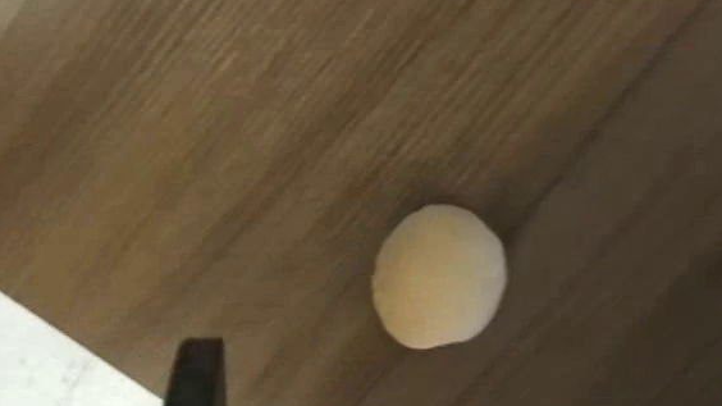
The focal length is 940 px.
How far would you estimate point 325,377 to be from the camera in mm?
390

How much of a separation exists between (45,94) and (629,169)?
0.723 feet

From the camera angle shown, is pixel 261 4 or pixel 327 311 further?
pixel 327 311

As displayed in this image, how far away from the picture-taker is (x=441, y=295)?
1.147ft

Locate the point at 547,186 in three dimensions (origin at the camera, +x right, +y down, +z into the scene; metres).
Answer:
(0.071, -0.006, 0.365)

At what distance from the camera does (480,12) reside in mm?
340

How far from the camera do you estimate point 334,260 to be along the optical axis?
372 millimetres

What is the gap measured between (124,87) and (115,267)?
0.073 meters

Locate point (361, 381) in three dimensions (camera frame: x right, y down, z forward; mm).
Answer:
(0, 75, 391)

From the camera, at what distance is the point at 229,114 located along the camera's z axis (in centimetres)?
34.9

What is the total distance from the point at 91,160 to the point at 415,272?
0.423ft

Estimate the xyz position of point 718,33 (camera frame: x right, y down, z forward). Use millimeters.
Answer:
(127, -60, 346)

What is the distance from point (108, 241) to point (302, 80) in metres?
0.101

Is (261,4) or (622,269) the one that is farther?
(622,269)

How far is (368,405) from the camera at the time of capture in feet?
1.299

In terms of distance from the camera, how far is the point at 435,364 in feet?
1.285

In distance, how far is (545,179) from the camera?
364 millimetres

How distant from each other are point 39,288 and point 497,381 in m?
0.193

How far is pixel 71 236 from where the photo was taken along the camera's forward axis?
0.364m

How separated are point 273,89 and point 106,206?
80 millimetres
